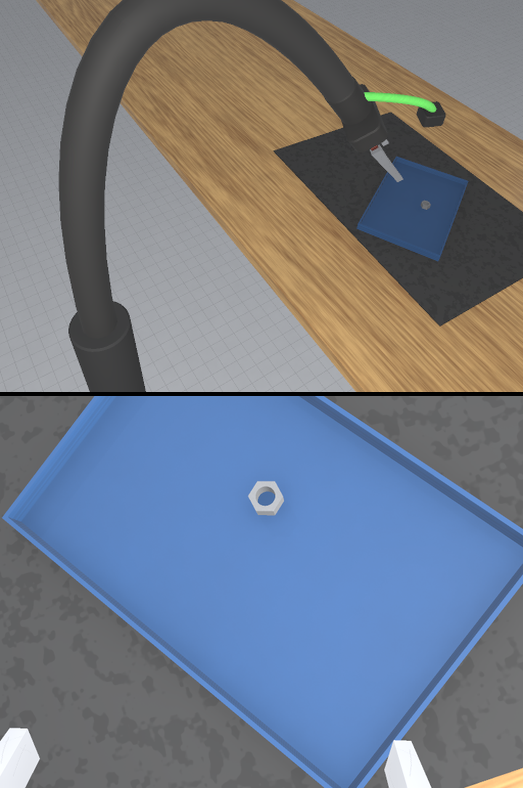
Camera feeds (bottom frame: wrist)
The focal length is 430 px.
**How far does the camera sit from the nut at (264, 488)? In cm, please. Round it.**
23 cm

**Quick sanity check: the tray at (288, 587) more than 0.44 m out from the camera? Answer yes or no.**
no

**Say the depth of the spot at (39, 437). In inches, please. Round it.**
10 in

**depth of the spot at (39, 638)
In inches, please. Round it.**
10 in

